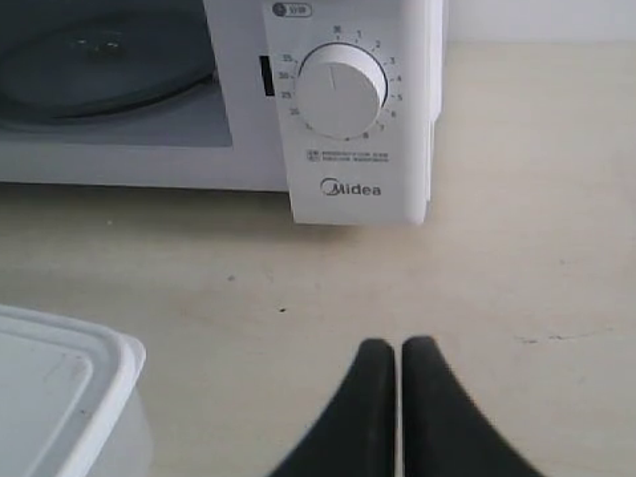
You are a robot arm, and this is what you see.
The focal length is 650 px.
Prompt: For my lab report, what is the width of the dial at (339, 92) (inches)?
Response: Probably around 1.7in.

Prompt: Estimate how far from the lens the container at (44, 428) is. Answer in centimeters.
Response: Estimated at 23.7cm.

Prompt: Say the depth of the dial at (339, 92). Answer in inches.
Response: 12.5in from the camera.

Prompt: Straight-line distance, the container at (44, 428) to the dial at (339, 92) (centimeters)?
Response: Around 18.6cm, point to point.

